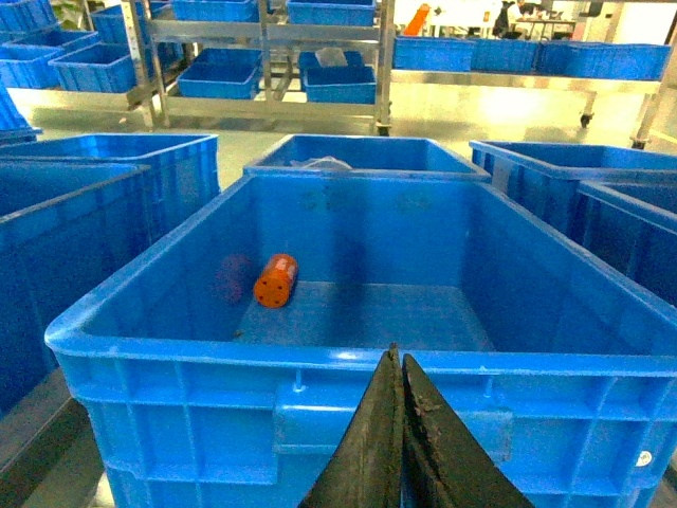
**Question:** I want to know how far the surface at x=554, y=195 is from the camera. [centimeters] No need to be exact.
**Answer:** 63 cm

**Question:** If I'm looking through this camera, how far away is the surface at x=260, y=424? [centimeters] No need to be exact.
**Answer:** 20 cm

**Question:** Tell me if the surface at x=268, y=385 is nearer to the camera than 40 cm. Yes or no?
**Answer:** Yes

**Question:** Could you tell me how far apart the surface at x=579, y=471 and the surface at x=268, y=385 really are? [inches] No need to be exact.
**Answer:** 6 in

